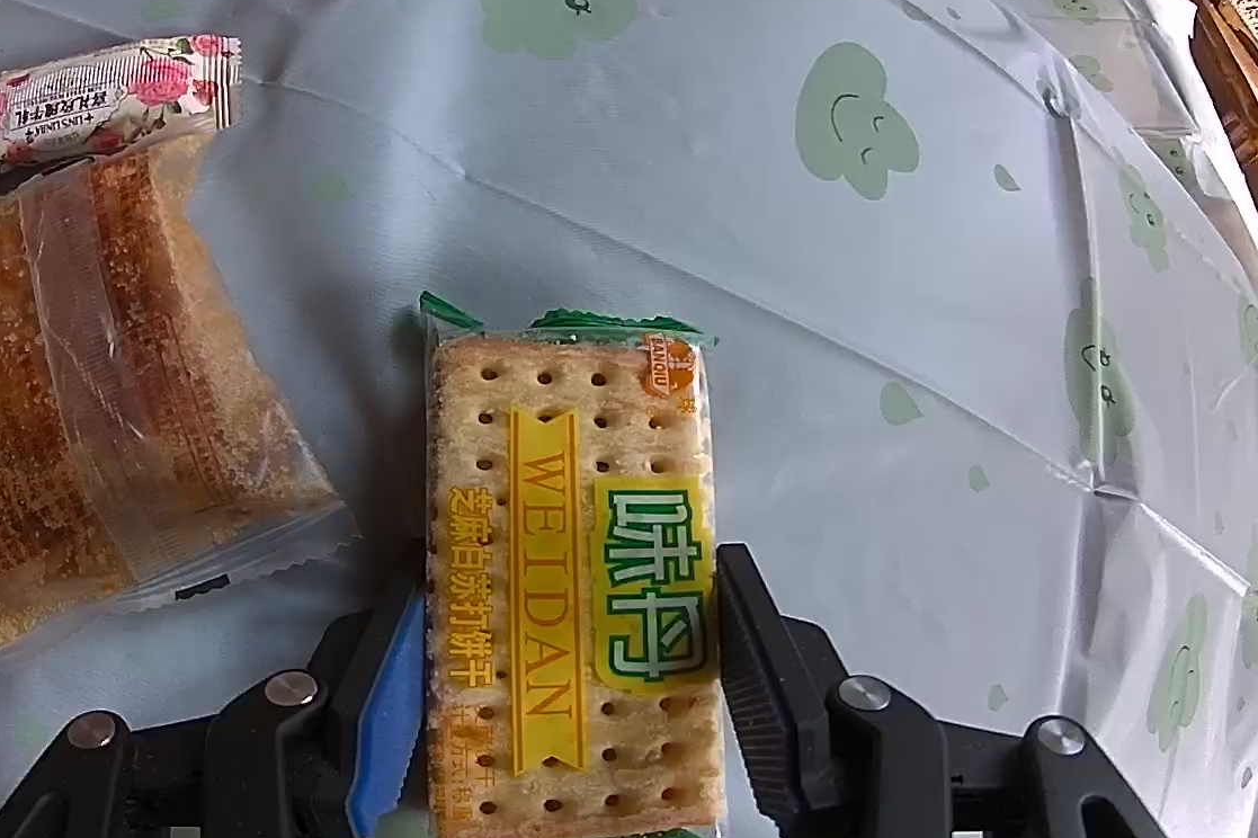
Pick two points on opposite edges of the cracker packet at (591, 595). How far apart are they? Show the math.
Actual size ≈ 4.3 cm
Opposite edges: (431, 598), (711, 594)
Size in the image = √((711 − 431)² + (598 − 594)²) = 280 px
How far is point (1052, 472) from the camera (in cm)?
16.9
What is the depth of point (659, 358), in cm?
11.8
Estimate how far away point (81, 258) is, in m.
0.095
